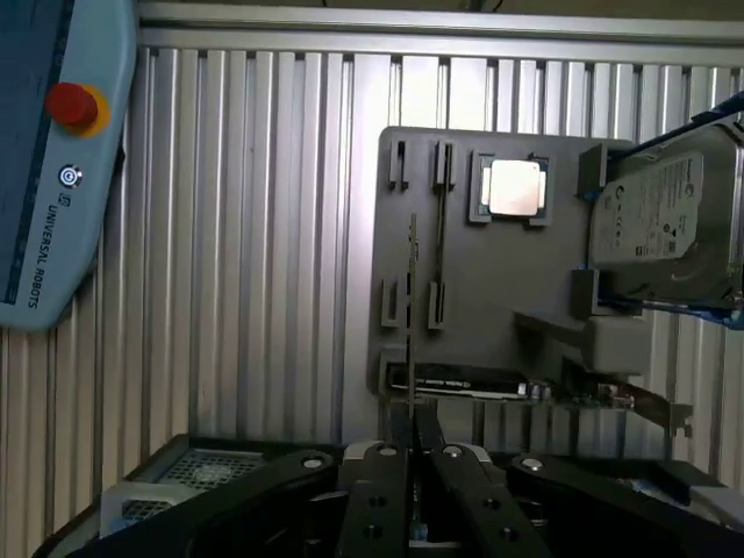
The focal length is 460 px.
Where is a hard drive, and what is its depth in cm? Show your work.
Pixel: (665, 235)
Edge pixels: (666, 138), (666, 303)
Apparent size = 303 - 138 = 165 px
Actual size ≈ 10.1 cm
Depth = focal length · actual size / apparent size = 460 · 10.1 / 165 = 28.2 cm
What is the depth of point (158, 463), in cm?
32.5
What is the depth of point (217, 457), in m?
0.358
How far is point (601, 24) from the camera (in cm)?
37.1
